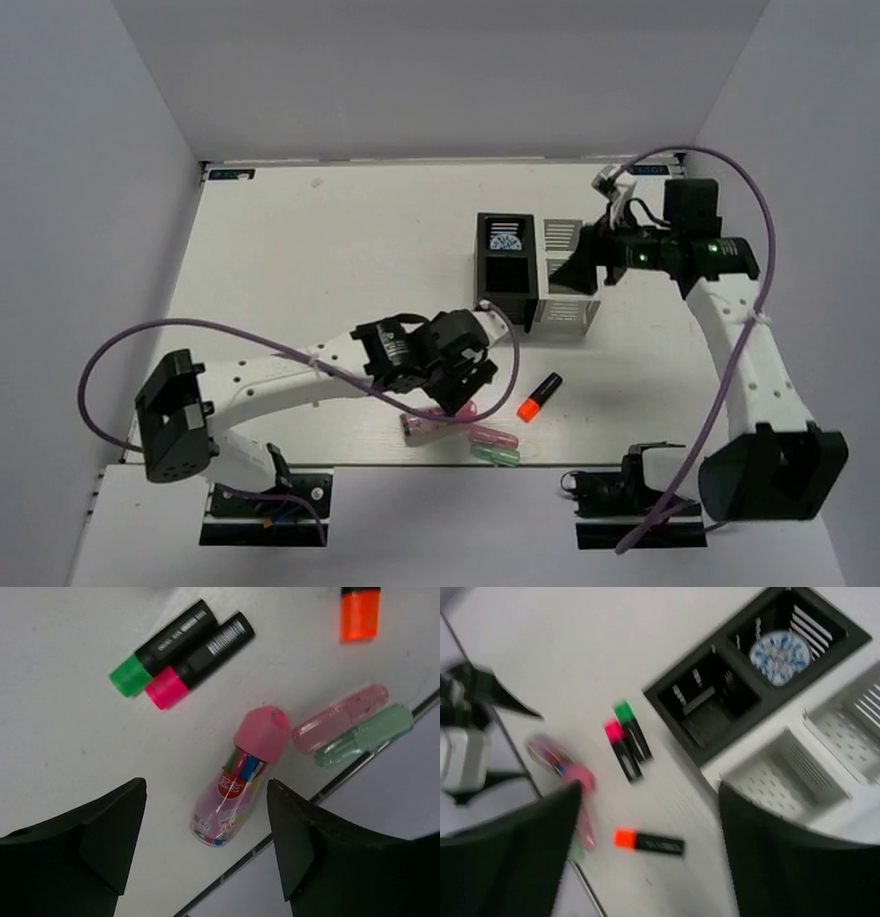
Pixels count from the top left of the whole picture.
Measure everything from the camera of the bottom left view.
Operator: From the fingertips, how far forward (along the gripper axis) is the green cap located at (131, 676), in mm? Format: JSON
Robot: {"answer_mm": 120}
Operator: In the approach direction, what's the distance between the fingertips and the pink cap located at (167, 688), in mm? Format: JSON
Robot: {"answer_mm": 112}
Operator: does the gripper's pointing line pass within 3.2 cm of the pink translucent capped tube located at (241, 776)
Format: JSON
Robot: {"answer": false}
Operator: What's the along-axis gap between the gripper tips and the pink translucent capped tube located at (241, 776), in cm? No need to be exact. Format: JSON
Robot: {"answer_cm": 5}
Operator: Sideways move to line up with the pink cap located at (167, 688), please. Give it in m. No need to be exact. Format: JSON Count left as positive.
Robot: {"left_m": 0.04}
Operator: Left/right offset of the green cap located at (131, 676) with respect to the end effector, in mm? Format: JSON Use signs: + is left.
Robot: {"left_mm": 68}
